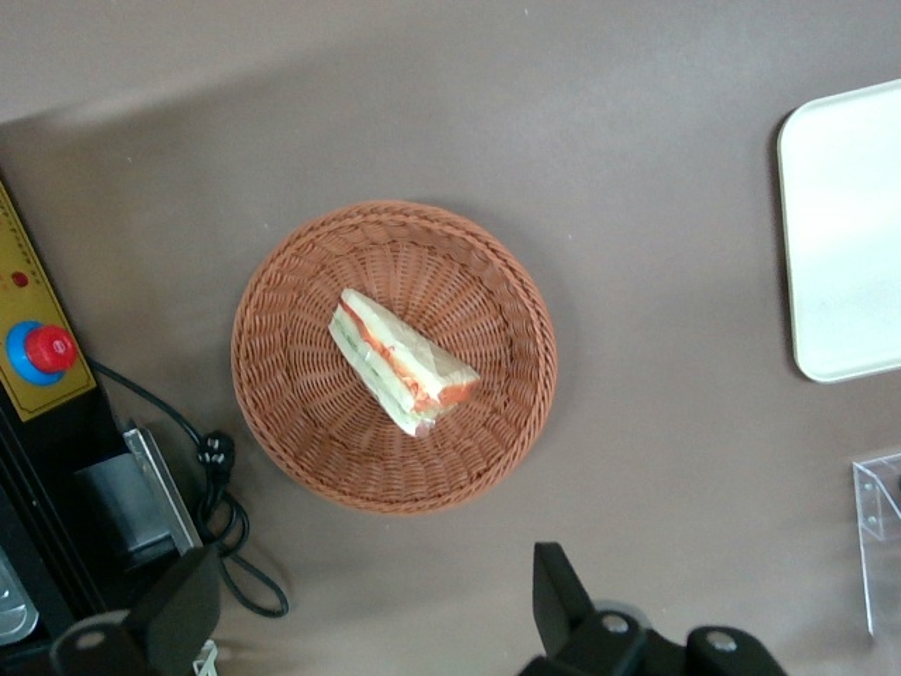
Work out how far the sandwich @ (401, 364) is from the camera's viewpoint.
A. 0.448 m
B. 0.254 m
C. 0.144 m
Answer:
A
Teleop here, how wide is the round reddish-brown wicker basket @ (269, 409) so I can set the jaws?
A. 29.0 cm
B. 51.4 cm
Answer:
A
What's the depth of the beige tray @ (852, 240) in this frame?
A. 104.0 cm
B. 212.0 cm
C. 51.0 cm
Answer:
C
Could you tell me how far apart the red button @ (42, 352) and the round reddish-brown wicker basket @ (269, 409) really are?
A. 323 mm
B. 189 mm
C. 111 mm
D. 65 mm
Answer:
B
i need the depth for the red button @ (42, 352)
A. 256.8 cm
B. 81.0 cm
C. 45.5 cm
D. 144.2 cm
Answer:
C
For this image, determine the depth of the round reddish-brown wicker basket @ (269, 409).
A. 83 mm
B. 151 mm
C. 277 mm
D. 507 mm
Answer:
D
